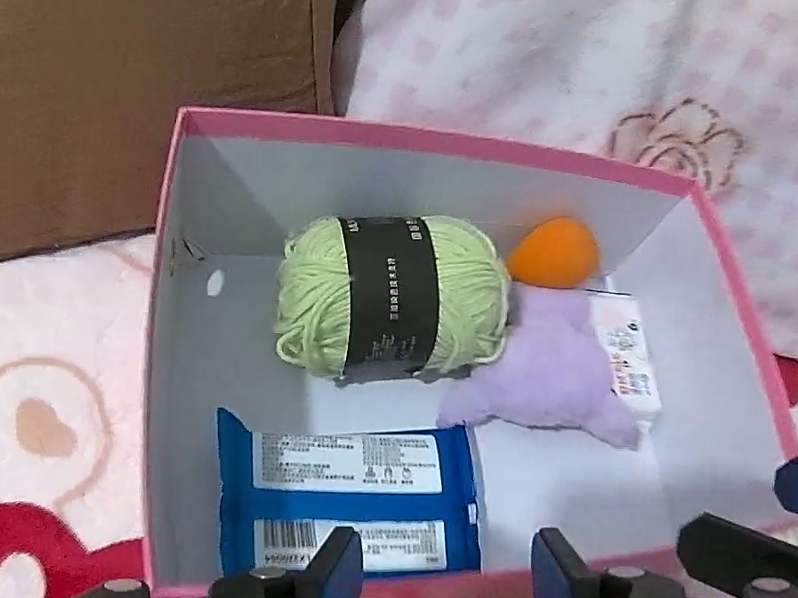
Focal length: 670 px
If this photo were flipped top to bottom, would the orange egg at (559, 255) appear to the left or right of the blue packet at (406, 487)?
=> Right
With sorted(objs, key=lambda o: o.x), would the orange egg at (559, 255) appear before or after a detection at the image's centre column?
=> After
Sweeping across the picture rightward, which of the blue packet at (406, 487) or the purple plush gets touched last?
=> The purple plush
If the picture were flipped upside down, would the blue packet at (406, 487) be above the purple plush?
=> Yes
